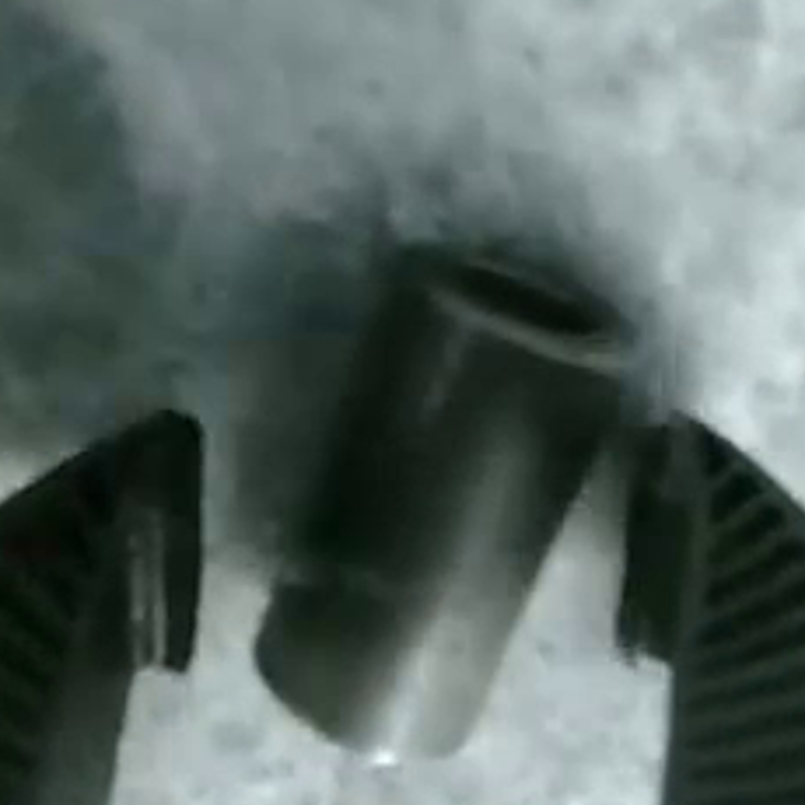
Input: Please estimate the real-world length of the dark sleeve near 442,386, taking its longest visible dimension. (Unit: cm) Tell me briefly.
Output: The longest visible dimension of the dark sleeve near 442,386 is 3.6 cm.
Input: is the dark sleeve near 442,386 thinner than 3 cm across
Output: Yes
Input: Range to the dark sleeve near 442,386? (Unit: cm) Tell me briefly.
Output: The dark sleeve near 442,386 sits 10.7 cm from the camera.
